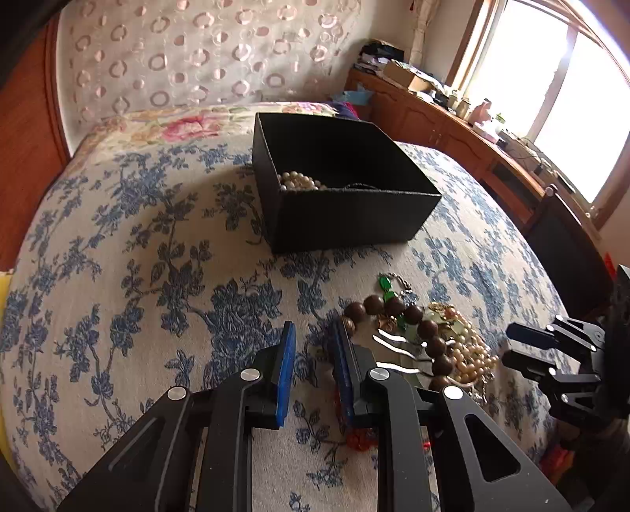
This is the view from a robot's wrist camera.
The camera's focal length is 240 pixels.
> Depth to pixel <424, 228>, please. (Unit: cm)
22.8 cm
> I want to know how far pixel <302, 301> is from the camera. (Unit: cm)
15.3 cm
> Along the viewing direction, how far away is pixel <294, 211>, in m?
0.137 m
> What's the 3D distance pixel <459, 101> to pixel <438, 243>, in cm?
175.6 cm
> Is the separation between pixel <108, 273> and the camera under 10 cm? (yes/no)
No
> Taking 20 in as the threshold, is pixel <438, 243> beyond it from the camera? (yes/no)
No
